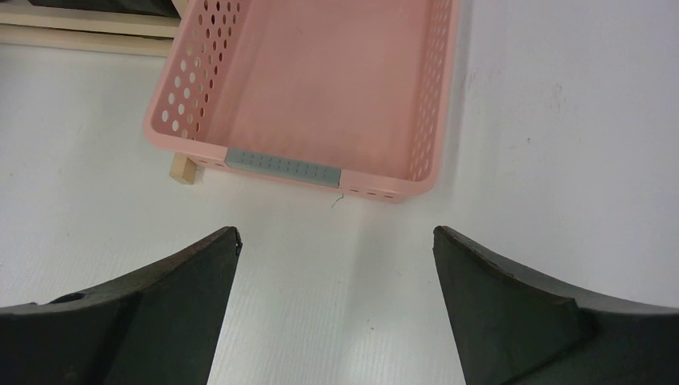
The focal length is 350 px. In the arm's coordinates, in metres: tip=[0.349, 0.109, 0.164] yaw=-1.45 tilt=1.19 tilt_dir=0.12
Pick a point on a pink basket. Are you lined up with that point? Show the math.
Pink basket: pixel (300, 96)
Going straight down, the gripper lands at: (332, 267)
Gap right in the picture ≈ -0.032 m
Gap up in the picture ≈ 0.164 m
Picture right, in the arm's axes = (cos(yaw), sin(yaw)) = (cos(-1.45), sin(-1.45)) = (0.121, -0.993)
Picture up, in the arm's axes = (-sin(yaw), cos(yaw)) = (0.993, 0.121)
Move = gap right × picture right + gap up × picture up = -0.032 × (0.121, -0.993) + 0.164 × (0.993, 0.121) = (0.159, 0.052) m
New position = tip + move = (0.349, 0.109) + (0.159, 0.052) = (0.508, 0.161) m
Length of the move = √(0.159² + 0.052²) = 0.167 m
Lined up (within 0.02 m)? 0.167 ≥ 0.02, so no
